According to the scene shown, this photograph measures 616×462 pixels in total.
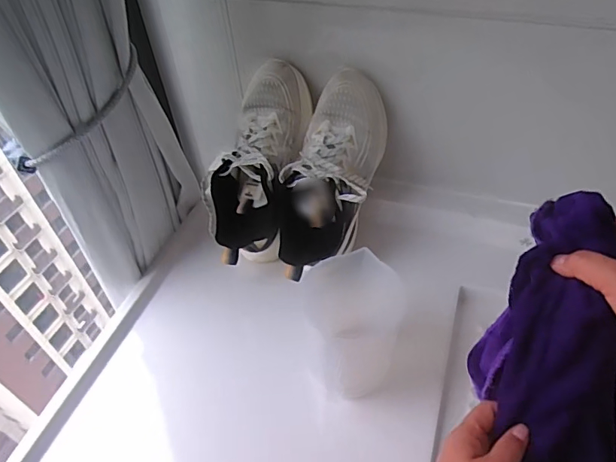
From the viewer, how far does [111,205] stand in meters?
0.601

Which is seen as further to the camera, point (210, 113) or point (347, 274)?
point (210, 113)

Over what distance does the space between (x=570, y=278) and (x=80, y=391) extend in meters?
0.555

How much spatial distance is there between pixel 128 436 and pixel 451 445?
1.506ft

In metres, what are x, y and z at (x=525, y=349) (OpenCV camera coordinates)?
(0.164, 0.090, 0.346)

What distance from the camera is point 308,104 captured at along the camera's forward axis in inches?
26.84

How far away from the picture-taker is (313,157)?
2.037 ft

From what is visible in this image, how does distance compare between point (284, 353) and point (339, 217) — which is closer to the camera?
point (339, 217)

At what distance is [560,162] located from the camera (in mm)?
795

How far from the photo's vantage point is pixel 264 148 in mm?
634

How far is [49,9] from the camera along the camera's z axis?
1.497 ft

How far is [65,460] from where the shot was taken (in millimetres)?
548

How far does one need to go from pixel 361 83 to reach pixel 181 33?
33.0cm

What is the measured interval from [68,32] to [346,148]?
1.102 feet

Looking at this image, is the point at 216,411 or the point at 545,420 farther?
the point at 216,411

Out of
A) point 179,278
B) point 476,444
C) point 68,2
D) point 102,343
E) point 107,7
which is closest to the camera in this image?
point 476,444

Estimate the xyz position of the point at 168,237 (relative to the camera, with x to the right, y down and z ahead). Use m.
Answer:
(-0.218, 0.011, 0.743)

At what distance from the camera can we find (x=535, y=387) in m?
0.346

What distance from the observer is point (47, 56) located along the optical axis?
18.58 inches

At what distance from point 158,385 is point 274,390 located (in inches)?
7.37

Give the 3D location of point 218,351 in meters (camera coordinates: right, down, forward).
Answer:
(-0.140, 0.190, 0.731)

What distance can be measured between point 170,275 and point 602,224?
1.858 ft

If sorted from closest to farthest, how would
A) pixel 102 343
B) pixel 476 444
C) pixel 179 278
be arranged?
1. pixel 476 444
2. pixel 102 343
3. pixel 179 278
